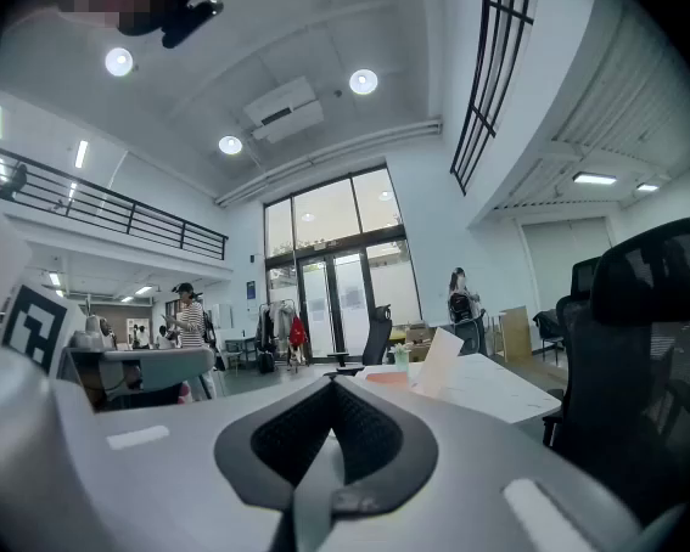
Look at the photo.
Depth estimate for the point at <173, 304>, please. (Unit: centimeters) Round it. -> 503 centimeters
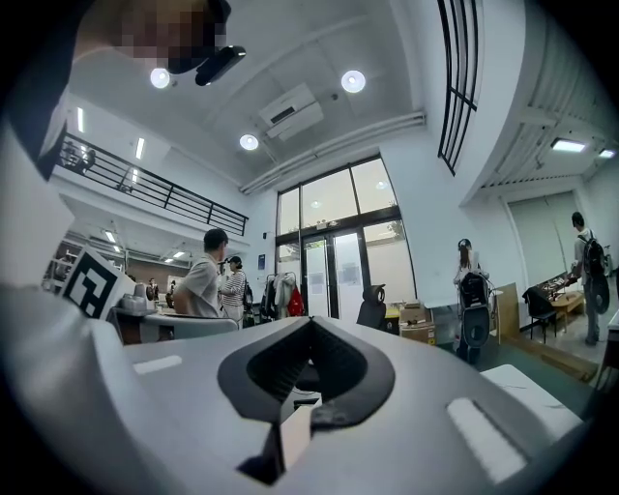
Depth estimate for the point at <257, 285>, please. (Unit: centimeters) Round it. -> 384 centimeters
